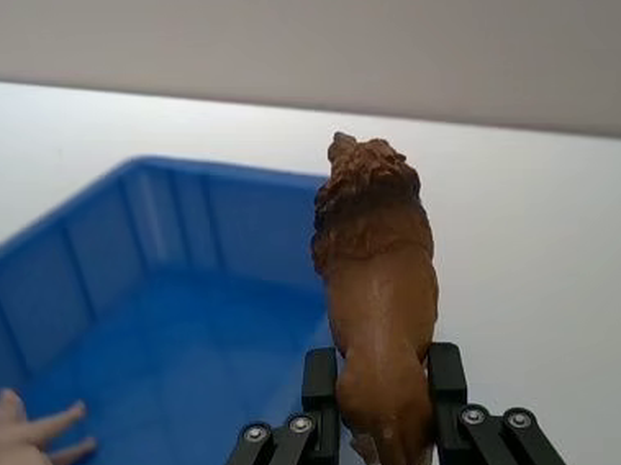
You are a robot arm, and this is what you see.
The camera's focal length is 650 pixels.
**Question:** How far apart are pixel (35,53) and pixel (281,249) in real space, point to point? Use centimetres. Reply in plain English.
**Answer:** That's roughly 50 centimeters.

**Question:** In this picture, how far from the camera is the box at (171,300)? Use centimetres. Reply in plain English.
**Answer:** Approximately 38 centimeters.

